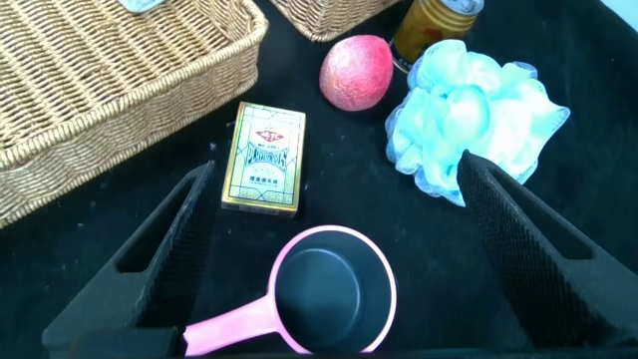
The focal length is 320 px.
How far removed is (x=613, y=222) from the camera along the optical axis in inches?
14.26

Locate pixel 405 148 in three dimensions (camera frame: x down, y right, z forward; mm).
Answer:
(-27, 82, 287)

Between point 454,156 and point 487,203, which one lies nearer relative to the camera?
point 487,203

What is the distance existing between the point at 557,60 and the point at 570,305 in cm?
52.8

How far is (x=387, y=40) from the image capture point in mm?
394

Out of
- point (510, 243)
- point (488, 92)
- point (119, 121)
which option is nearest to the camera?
point (510, 243)

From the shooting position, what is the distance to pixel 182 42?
1.017 feet

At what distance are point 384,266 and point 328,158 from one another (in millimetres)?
122

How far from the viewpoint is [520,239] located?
8.6 centimetres

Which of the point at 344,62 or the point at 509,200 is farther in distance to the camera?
the point at 344,62

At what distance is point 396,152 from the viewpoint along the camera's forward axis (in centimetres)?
29.3

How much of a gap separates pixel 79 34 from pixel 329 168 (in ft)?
0.839

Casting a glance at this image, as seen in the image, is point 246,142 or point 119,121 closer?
point 119,121

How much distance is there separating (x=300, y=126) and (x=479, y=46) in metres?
0.306

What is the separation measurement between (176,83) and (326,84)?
13.6 cm

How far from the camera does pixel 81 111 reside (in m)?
0.260

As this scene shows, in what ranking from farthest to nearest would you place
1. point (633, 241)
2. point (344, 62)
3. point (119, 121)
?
point (633, 241) → point (344, 62) → point (119, 121)

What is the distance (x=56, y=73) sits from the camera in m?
0.267

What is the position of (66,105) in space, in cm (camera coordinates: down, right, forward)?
(-5.9, -20.1, 25.9)

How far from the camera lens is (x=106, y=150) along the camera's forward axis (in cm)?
23.8

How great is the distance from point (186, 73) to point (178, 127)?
64 mm

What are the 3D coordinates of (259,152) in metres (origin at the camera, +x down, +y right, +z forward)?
(-0.022, -0.045, 0.272)

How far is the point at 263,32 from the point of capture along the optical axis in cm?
26.1
